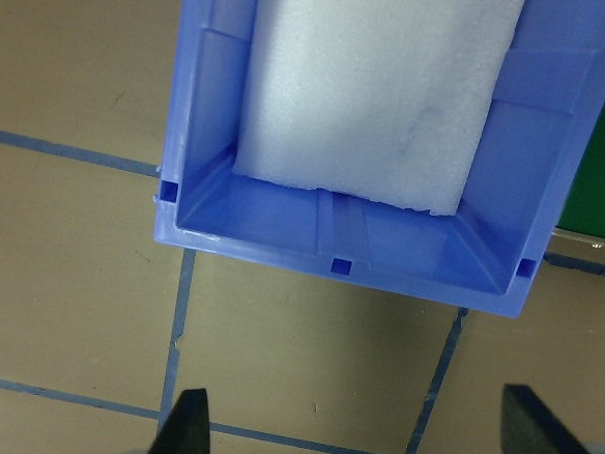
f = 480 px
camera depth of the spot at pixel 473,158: 0.330 m
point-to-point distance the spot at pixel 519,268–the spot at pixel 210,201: 0.175 m
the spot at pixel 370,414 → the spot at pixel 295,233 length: 0.248 m
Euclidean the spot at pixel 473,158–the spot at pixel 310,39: 0.137 m
